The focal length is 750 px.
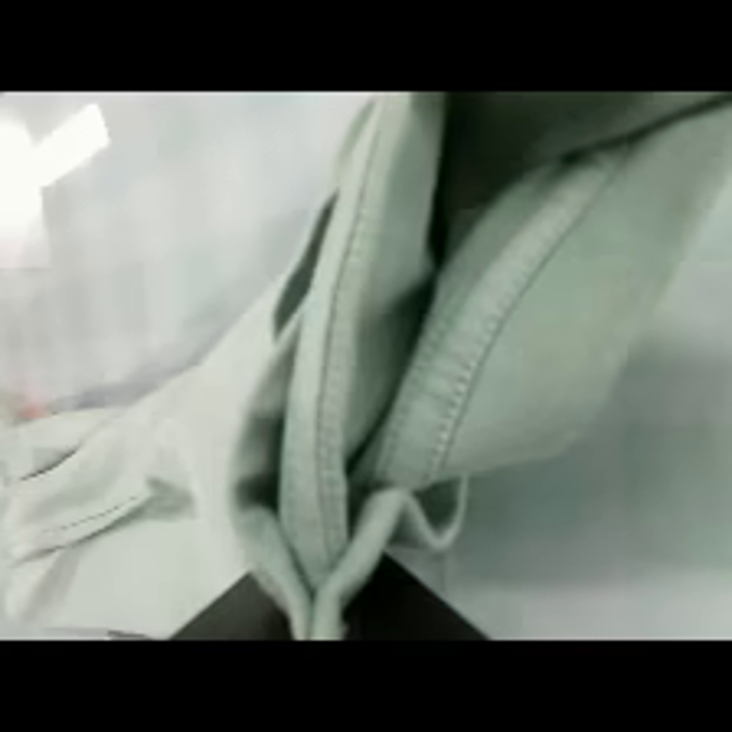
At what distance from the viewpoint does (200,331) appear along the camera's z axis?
345 mm

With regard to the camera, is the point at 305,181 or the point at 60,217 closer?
the point at 305,181

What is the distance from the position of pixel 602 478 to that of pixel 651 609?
1.43 inches

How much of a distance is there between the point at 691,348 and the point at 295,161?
0.16 metres

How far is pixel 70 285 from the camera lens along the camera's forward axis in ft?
1.50

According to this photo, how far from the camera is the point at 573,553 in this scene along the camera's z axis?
0.695 ft

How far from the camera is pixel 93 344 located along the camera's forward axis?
44.3 cm

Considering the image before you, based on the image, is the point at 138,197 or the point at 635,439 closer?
the point at 635,439

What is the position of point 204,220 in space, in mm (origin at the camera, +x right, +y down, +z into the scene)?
(-49, -82, 328)

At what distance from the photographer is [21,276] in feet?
1.70

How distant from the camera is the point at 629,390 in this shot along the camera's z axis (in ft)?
0.62

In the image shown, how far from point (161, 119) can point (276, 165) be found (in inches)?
3.53

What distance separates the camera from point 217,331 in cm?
33.4

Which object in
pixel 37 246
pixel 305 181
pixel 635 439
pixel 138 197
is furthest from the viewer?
pixel 37 246

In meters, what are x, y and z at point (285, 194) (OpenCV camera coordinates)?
(-0.012, -0.081, 0.283)

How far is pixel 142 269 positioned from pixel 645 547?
27.5 centimetres

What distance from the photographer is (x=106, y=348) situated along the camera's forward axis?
16.92 inches

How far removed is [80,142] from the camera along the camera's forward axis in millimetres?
416

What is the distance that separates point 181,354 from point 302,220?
0.11 meters

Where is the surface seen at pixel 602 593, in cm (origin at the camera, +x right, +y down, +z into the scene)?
(7.9, 5.1, 20.8)

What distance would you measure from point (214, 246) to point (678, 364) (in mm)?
207

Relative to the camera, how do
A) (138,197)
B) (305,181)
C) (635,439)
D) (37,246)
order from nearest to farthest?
1. (635,439)
2. (305,181)
3. (138,197)
4. (37,246)

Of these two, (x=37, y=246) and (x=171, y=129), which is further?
(x=37, y=246)
